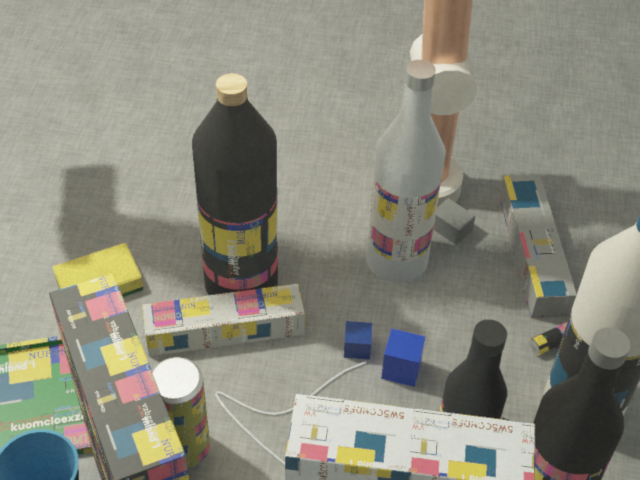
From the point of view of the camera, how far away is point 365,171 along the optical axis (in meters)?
1.401

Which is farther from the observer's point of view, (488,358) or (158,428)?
(488,358)

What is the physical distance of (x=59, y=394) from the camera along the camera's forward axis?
1.163 meters

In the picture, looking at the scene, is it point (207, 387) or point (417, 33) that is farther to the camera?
point (417, 33)

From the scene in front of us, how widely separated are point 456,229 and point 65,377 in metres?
0.495

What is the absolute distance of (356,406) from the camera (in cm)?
82.8

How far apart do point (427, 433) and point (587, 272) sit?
0.282 m

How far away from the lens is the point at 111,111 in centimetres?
146.4

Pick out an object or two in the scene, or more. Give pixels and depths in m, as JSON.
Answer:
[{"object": "can", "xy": [185, 405], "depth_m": 1.019}]

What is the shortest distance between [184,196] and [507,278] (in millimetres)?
421

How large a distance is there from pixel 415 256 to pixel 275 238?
0.172m

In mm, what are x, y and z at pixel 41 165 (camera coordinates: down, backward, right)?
(-98, -1393, -365)

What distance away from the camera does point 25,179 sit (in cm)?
137.6

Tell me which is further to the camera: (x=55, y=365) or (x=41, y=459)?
(x=55, y=365)

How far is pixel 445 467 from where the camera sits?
79.5cm

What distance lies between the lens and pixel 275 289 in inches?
47.88

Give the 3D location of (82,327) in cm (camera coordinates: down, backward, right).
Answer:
(7.2, -87.0, -19.4)

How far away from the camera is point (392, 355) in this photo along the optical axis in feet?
3.783
